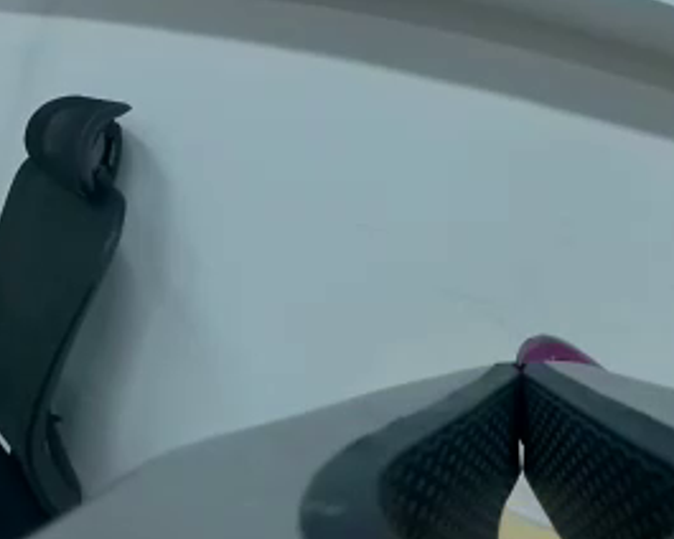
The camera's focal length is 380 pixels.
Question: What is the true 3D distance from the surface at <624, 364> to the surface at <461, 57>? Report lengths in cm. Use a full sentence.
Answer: The actual distance between the surface at <624, 364> and the surface at <461, 57> is close to 64.3 cm.

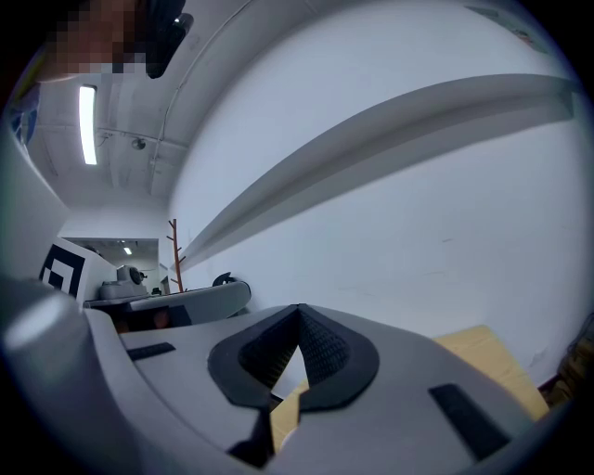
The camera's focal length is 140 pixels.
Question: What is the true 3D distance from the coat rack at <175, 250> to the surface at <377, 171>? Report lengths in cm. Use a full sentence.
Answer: The actual distance between the coat rack at <175, 250> and the surface at <377, 171> is close to 162.9 cm.

